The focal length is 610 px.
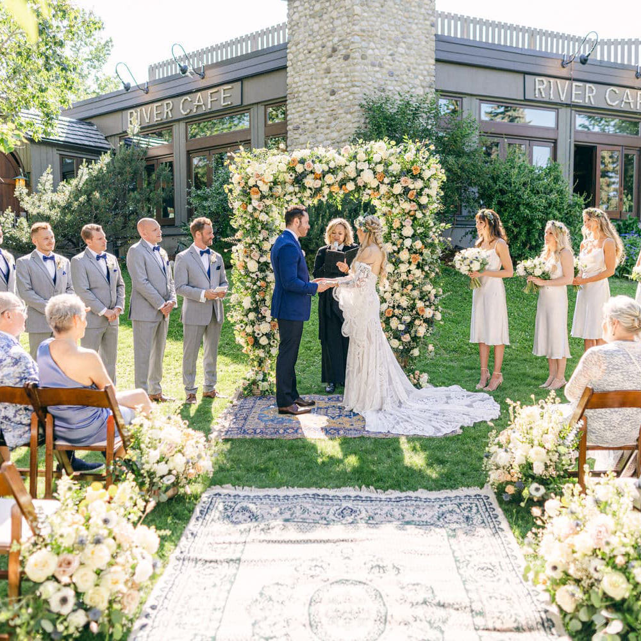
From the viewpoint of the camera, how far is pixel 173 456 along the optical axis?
427 cm

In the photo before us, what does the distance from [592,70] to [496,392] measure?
1468cm

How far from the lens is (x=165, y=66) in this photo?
2059 centimetres

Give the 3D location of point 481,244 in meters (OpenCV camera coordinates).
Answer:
(2.08, -0.98, 7.95)

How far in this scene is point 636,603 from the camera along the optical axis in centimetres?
260

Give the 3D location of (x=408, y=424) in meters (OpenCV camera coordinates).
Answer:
(0.90, 1.06, 6.28)

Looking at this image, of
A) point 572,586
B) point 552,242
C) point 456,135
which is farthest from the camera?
point 456,135

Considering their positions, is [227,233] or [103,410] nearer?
[103,410]

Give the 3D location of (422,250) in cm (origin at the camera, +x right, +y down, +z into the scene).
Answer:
(131, -91, 793)

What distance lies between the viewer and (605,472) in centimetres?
417

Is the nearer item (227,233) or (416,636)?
(416,636)

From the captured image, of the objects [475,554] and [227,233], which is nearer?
[475,554]

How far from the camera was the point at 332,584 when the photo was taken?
3.29 m

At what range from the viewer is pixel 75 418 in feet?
13.9

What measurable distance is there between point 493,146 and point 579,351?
945cm

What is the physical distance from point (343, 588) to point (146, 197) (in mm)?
16633

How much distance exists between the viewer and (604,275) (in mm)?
7371

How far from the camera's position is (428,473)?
5.01m

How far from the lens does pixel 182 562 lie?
356 centimetres

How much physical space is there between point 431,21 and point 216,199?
7342mm

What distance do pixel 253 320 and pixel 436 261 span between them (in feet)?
8.34

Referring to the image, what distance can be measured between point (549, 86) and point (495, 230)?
12.5 meters

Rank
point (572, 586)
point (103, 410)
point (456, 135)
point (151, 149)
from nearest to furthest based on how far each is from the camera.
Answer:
1. point (572, 586)
2. point (103, 410)
3. point (456, 135)
4. point (151, 149)
